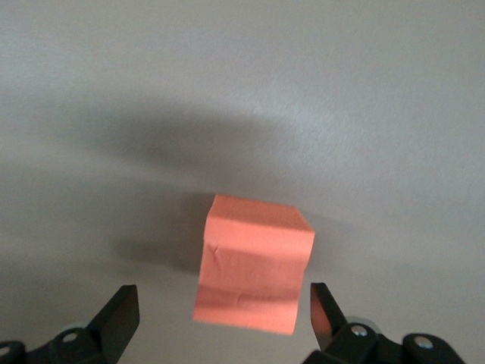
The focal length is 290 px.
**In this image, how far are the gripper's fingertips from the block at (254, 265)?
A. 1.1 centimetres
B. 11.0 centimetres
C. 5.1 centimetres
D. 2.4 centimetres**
D

